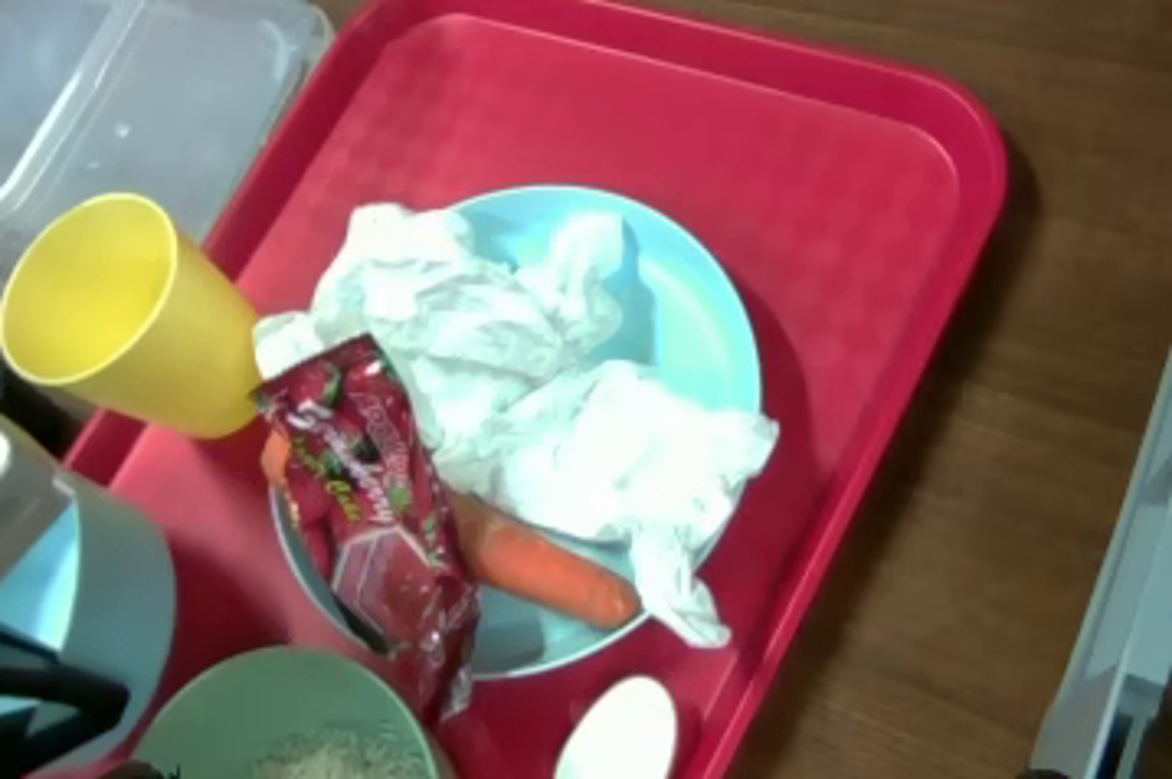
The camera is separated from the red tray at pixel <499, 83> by 0.46 m.
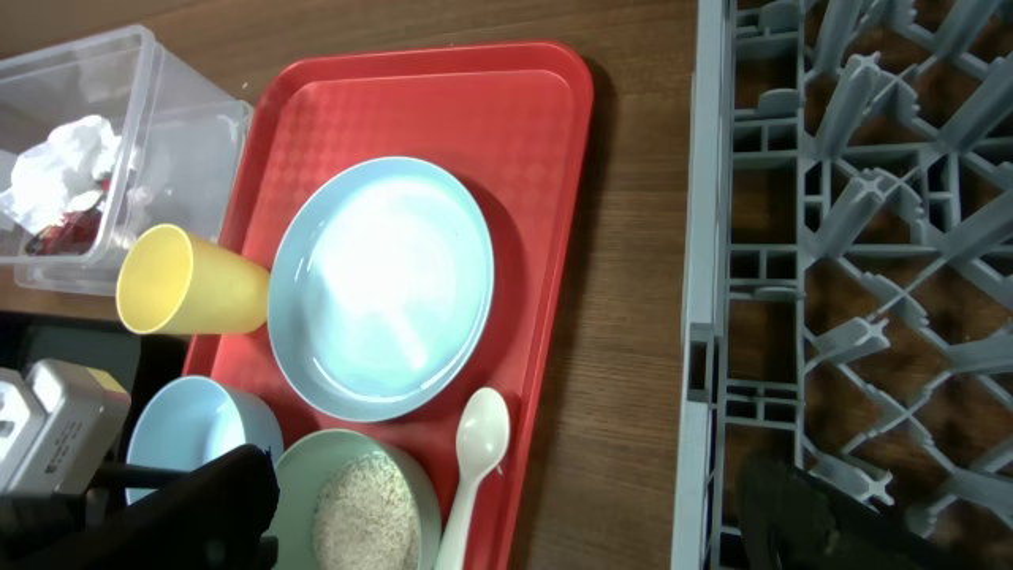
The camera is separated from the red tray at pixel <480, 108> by 0.37 m.
